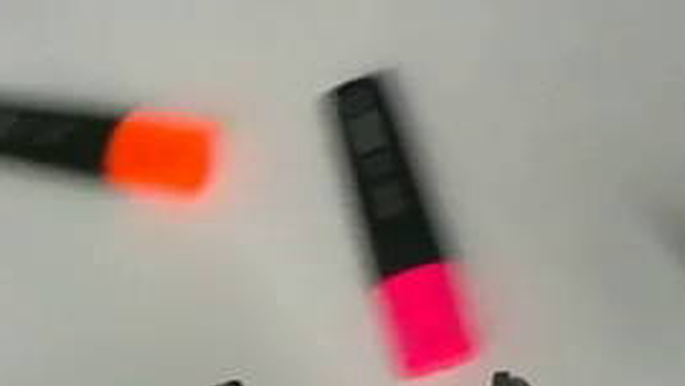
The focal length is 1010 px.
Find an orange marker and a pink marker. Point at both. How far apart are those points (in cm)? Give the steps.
Orange marker: at (148, 151), depth ~ 34.1 cm
Pink marker: at (417, 283), depth ~ 31.4 cm
Gap in the image plane ~ 10.1 cm
Depth gap = 34.1 - 31.4 = 2.7 cm
Distance = sqrt(gap in the image plane**2 + depth gap**2) = sqrt(10.1**2 + 2.7**2) = 10.5 cm
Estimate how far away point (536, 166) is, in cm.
33.1
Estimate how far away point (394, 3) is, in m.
0.351
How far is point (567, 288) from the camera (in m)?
0.321
